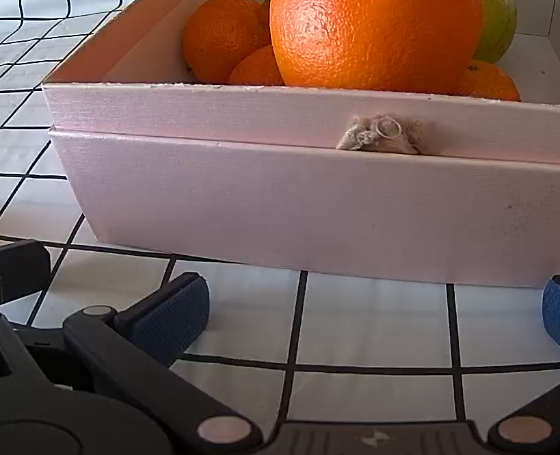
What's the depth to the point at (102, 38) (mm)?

about 163mm

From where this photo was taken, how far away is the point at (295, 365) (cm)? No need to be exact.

about 14cm

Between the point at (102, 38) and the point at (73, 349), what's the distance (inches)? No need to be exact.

about 5in

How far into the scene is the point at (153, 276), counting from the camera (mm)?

about 174mm

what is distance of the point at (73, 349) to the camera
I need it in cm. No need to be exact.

about 8cm

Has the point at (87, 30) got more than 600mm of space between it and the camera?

no

